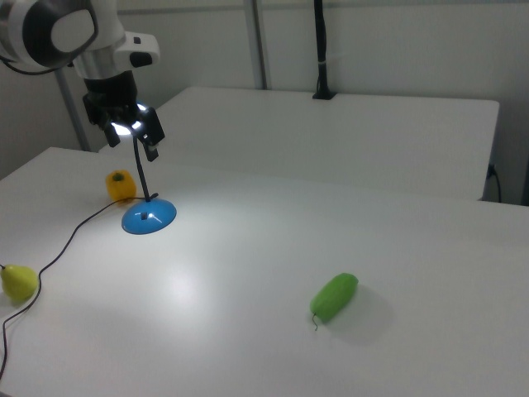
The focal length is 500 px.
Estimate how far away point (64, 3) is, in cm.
63.5
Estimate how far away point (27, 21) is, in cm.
61.1
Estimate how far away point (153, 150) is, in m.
0.86
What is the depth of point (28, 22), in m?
0.61
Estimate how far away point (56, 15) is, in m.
0.62
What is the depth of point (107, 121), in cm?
85.2
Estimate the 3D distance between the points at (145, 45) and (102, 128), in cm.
19.5
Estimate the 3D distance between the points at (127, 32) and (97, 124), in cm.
18.7
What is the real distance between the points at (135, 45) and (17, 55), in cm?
17.1
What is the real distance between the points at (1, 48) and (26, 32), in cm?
6.0
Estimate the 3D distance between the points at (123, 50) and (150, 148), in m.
0.18
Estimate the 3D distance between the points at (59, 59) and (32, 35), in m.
0.04
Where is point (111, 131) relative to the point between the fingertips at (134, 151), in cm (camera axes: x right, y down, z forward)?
-4.0, -3.7, -0.1
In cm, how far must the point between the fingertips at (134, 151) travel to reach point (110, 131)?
5.5
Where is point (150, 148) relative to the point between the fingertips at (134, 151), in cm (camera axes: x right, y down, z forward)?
3.9, -0.1, -4.7
